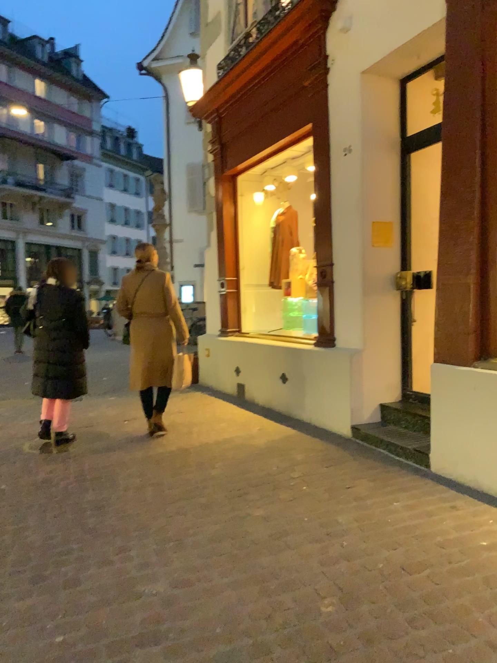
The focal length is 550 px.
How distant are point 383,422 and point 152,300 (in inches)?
84.8

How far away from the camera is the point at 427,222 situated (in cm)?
463

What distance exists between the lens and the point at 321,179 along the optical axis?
16.3ft

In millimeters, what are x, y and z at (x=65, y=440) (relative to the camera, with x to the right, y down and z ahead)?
(-1581, 1003, 4758)

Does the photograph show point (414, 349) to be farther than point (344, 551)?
Yes

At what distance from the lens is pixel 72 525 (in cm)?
299

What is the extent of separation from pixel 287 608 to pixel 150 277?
3241mm

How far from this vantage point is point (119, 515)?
10.1 ft

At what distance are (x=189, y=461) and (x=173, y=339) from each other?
47.1 inches

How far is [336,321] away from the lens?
4820mm

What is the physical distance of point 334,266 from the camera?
15.8 ft

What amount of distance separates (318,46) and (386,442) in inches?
139

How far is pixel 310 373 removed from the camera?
494 cm

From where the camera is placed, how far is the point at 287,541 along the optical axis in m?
2.65

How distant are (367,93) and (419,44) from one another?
52 cm

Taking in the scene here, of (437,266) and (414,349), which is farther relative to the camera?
(414,349)

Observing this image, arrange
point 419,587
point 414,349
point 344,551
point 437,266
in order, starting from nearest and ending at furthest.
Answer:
point 419,587
point 344,551
point 437,266
point 414,349

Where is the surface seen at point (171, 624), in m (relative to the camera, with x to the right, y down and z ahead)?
(-0.29, 1.12, 2.06)

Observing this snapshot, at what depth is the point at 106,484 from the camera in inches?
142

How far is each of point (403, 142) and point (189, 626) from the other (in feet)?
13.0

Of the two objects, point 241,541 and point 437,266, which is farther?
point 437,266

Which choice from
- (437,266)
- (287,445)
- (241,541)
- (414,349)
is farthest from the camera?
(414,349)

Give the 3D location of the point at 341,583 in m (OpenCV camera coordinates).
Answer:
(0.39, 1.06, 2.26)
